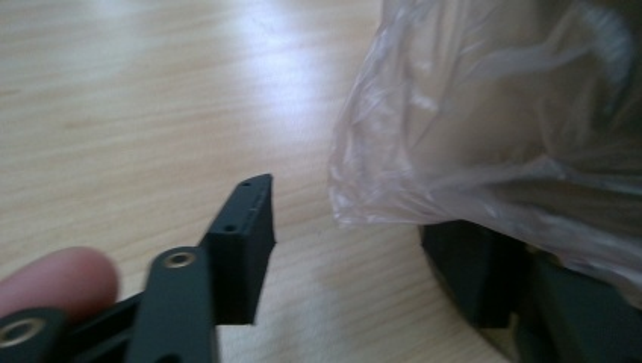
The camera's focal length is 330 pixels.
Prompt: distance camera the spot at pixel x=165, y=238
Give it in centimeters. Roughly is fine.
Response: 15 centimeters

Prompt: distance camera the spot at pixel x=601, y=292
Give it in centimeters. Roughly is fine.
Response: 6 centimeters

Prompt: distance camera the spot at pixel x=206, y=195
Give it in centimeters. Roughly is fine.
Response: 16 centimeters

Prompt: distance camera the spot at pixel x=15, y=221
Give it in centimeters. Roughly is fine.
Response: 15 centimeters

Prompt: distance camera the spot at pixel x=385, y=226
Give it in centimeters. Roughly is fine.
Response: 15 centimeters

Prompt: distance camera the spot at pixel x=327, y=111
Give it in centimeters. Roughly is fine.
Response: 21 centimeters

